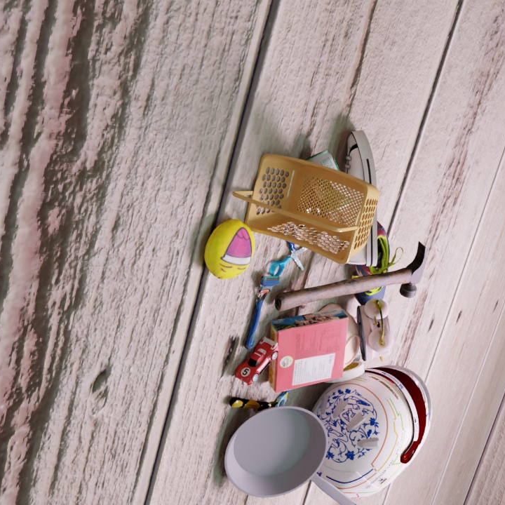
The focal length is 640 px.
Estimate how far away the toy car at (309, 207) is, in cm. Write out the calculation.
Edge pixels: (311, 186), (314, 224)
True span ≈ 6.5 cm
Span in the image = √((314 - 311)² + (224 - 186)²) = 38 px
Distance = focal length × true span / span in the image = 640 × 6.5 / 38 = 109.5 cm
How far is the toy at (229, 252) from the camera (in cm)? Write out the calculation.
Edge pixels: (229, 219), (229, 279)
True span ≈ 9.0 cm
Span in the image = 279 - 219 = 60 px
Distance = focal length × true span / span in the image = 640 × 9.0 / 60 = 96.0 cm
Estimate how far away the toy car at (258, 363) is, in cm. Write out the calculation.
Edge pixels: (274, 341), (241, 380)
True span ≈ 9.1 cm
Span in the image = √((274 - 241)² + (380 - 341)²) = 51 px
Distance = focal length × true span / span in the image = 640 × 9.1 / 51 = 114.2 cm
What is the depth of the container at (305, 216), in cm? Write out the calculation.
Edge pixels: (234, 192), (367, 241)
True span ≈ 21.2 cm
Span in the image = √((367 - 234)² + (241 - 192)²) = 142 px
Distance = focal length × true span / span in the image = 640 × 21.2 / 142 = 95.5 cm
